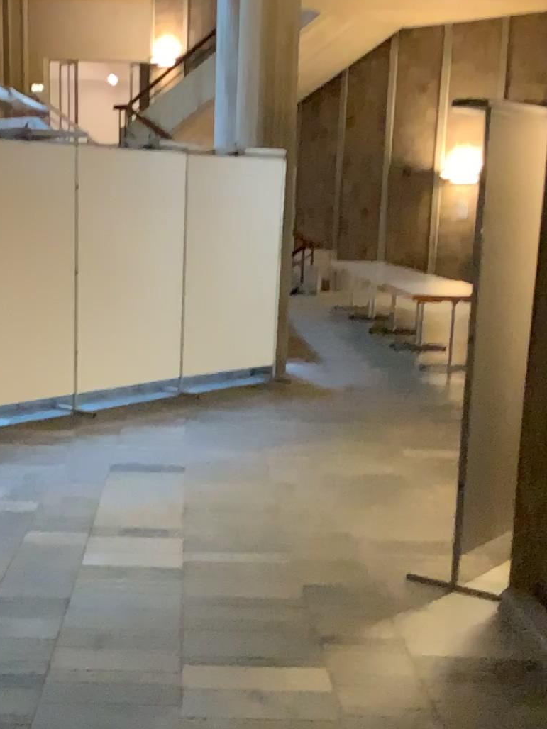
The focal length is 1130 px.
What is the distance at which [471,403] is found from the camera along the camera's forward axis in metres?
4.77

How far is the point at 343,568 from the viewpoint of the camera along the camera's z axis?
473 centimetres

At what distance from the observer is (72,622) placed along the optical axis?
4.06 meters

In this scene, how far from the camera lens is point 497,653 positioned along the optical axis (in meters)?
4.02

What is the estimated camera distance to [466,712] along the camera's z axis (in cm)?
353

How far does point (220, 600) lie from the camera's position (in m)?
4.33
